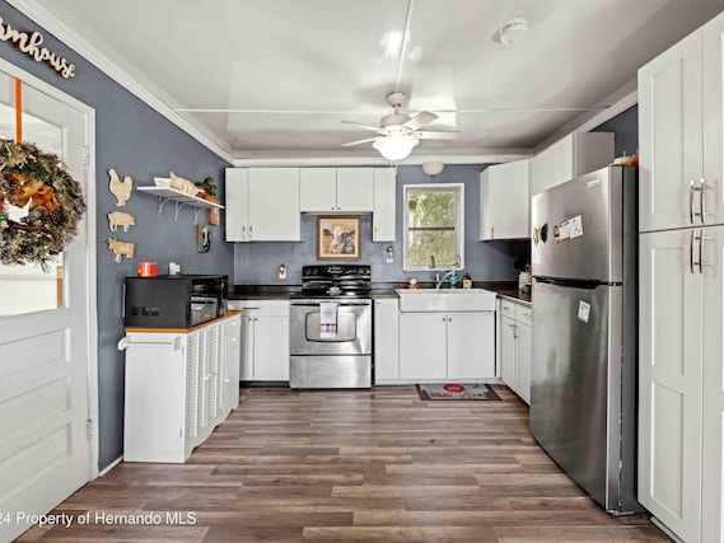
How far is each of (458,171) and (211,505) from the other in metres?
3.93

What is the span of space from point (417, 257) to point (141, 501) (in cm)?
344

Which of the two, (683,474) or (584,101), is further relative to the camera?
(584,101)

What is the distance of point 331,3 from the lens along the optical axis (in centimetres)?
192

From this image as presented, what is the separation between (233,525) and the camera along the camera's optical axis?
1.92 meters

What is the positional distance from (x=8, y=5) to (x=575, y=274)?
3.02 metres

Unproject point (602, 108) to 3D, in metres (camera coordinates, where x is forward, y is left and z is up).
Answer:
(3.21, -1.97, 1.33)

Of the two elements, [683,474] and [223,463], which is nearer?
[683,474]

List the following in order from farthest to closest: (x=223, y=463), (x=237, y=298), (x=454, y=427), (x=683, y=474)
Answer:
(x=237, y=298), (x=454, y=427), (x=223, y=463), (x=683, y=474)

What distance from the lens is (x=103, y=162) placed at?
2.41m

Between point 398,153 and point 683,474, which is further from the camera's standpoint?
point 398,153

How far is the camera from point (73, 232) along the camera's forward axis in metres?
2.03

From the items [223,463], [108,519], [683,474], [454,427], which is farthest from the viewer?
[454,427]

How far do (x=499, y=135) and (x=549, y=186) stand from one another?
0.82 metres

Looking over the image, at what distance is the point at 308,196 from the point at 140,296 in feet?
7.27

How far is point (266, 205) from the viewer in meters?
4.38

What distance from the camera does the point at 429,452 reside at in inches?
103

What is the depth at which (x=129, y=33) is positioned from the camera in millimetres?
2213

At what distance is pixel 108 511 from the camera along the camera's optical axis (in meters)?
2.04

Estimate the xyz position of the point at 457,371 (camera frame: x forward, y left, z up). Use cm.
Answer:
(397, -96, -101)

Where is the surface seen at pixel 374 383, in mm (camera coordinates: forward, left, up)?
(4068, -133, -1144)

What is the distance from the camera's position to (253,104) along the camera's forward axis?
3.19m

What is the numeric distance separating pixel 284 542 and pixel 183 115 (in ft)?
10.5
